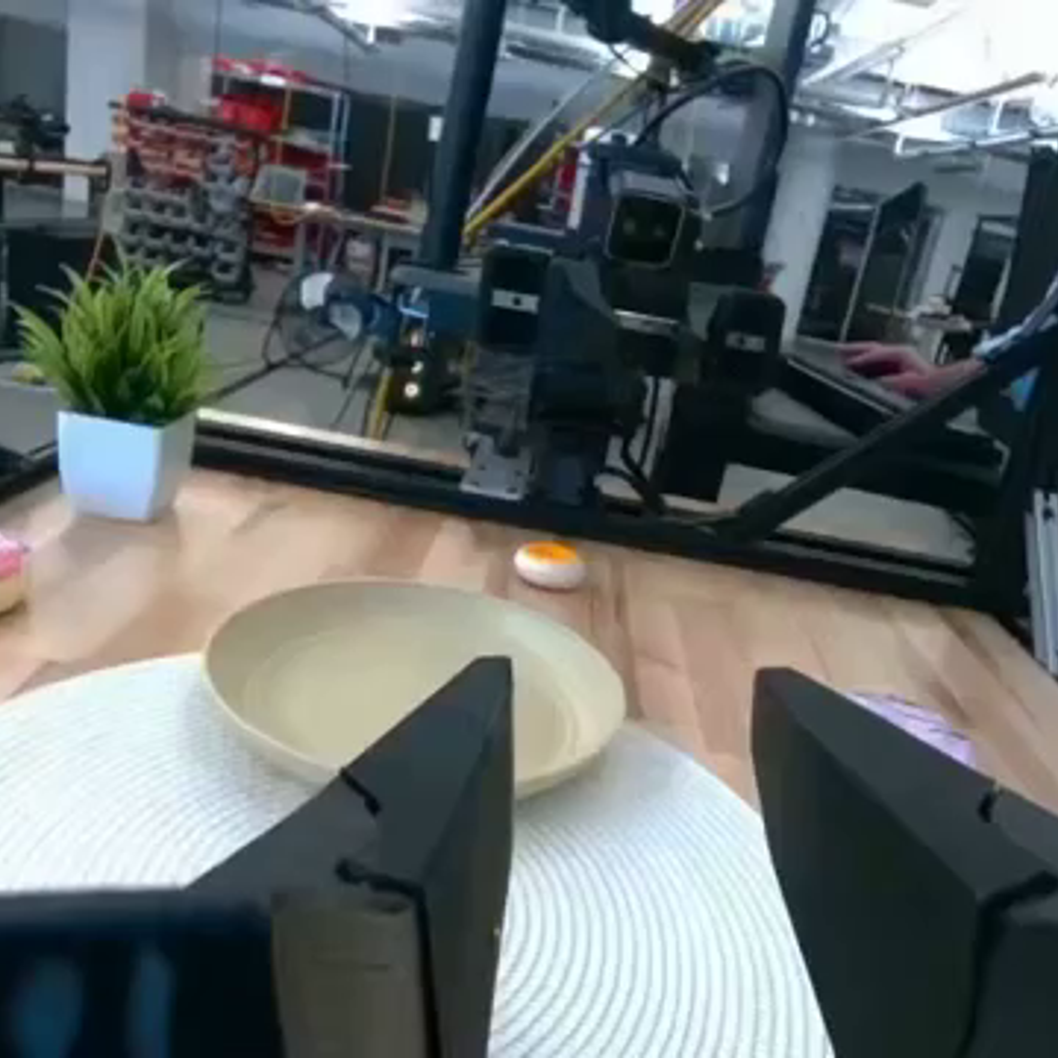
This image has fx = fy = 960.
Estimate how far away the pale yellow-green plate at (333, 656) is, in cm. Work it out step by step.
Physical size ≈ 18.4 cm
Opposite edges: (208, 670), (624, 700)
Apparent size = sqrt((624 - 208)^2 + (700 - 670)^2) = 417 px
Distance = focal length * physical size / apparent size = 960 * 18.4 / 417 = 42.4 cm
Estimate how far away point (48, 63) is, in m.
4.019
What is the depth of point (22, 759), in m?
0.363
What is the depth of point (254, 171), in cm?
388.9
